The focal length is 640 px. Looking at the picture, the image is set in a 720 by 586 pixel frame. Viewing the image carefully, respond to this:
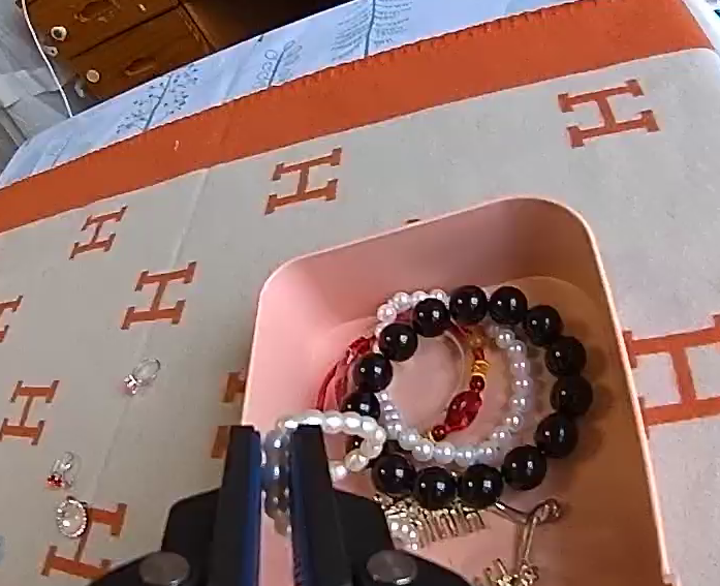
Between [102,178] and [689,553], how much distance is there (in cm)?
48.0

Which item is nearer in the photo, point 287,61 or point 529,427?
point 529,427

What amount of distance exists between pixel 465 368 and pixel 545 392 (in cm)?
3.3

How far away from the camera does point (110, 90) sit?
1245 millimetres

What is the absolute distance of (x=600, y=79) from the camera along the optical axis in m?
0.310

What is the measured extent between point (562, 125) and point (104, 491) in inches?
11.42

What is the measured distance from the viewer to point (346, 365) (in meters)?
0.257

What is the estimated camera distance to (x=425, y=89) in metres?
0.367

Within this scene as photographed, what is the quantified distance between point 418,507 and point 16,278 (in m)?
0.388

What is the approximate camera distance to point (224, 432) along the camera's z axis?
27.3 cm

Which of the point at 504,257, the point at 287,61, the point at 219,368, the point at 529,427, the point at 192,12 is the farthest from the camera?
the point at 192,12

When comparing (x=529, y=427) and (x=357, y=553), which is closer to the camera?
(x=357, y=553)

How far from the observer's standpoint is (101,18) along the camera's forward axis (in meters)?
1.083

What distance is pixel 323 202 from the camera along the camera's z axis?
0.343 meters

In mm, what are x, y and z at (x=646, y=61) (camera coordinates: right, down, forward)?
(159, -122, 303)

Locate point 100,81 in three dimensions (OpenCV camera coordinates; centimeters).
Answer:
(-54.8, -45.9, 122.2)

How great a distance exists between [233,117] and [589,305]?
316 mm

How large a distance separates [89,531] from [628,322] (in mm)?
254

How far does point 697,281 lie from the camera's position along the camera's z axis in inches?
8.71

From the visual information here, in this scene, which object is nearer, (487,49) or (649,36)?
(649,36)

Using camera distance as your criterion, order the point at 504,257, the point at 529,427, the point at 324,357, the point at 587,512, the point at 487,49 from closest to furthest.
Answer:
the point at 587,512
the point at 529,427
the point at 504,257
the point at 324,357
the point at 487,49

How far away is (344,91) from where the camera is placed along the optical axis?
40.2 centimetres

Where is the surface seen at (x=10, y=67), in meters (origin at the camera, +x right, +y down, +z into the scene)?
(-0.758, -0.502, 1.176)
